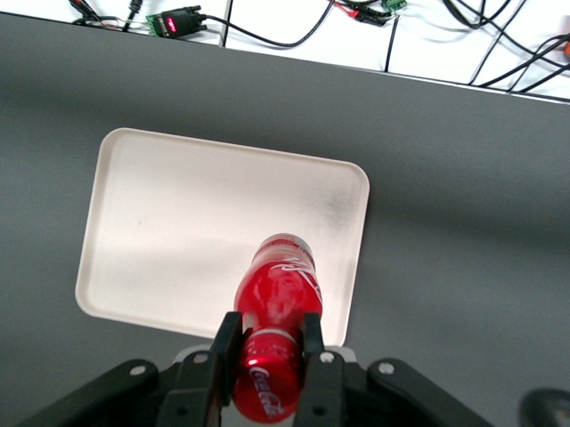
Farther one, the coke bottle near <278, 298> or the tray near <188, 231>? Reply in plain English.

Out of the coke bottle near <278, 298> and the tray near <188, 231>, the one further from the camera is the tray.

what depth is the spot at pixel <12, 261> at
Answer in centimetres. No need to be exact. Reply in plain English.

The spot at pixel <12, 261> lies at roughly 49cm from the camera.

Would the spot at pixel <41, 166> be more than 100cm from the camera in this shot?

no

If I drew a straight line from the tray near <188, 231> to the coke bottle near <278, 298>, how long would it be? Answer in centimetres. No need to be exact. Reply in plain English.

The tray near <188, 231> and the coke bottle near <278, 298> are 35cm apart.

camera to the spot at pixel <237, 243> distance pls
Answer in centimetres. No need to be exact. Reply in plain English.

Judging by eye, the spot at pixel <237, 243> is 48cm from the camera.

